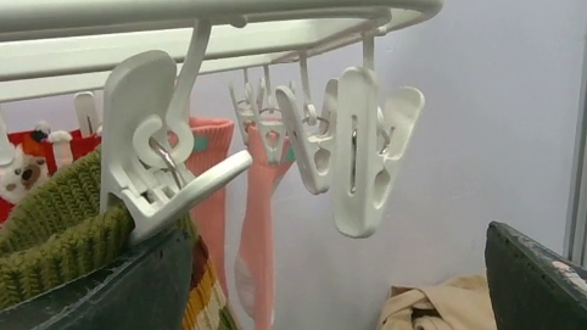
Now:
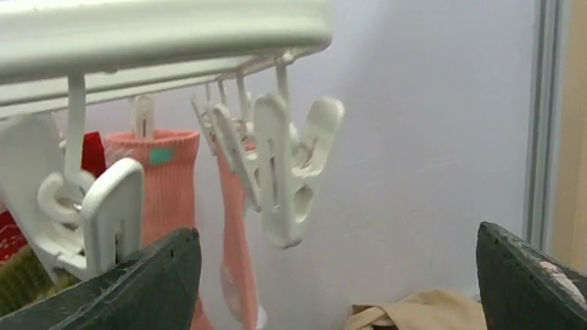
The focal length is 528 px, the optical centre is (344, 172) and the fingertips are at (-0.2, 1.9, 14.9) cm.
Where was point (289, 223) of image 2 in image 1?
[366, 209]
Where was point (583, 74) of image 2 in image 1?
out of view
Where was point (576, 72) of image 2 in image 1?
out of view
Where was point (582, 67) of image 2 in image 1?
out of view
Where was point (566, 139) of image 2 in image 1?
out of view
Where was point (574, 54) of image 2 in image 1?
out of view
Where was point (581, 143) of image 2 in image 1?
out of view
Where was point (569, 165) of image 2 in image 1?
out of view
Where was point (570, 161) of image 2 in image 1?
out of view
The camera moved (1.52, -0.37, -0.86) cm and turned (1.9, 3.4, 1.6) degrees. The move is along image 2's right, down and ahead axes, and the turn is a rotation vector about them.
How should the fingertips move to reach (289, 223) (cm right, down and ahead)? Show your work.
Same point in image 1: (366, 209)
Lens distortion: small
Without the rotation = (366, 209) rotated by (-1.9, -3.4, -1.6) degrees = (336, 226)
Disparity in x = 336 - 289 = 47 px
Pixels from centre = 336 - 344 = -8 px
Depth = (focal length × move right - pixels from centre × move ahead) / disparity = (528 × 1.52 - (-8) × (-0.86)) / 47 = (802.56 - 6.88) / 47 = 795.68 / 47 = 16.9 cm
Right of the camera = (x - centre x) × depth / focal length = (289 - 344) × 16.9 / 528 = -1.8 cm
Down from the camera = (y - centre y) × depth / focal length = (223 - 172) × 16.9 / 528 = 1.6 cm
From the fingertips = (right, down, depth) - fingertips = (-1.8, 1.6, 16.9) - (-0.2, 1.9, 14.9) = (-1.6, -0.3, 2.0) cm
Between the fingers? maybe
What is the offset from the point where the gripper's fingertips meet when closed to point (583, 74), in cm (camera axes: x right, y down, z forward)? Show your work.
Same point in image 1: out of view, so can't triangulate
Estimated depth ≈ 33.7 cm
Right of the camera ≈ 15.4 cm
Down from the camera ≈ -6.3 cm
From the fingertips = (right, down, depth) - fingertips = (15.4, -6.3, 33.7) - (-0.2, 1.9, 14.9) = (15.6, -8.2, 18.8) cm
Between the fingers? no
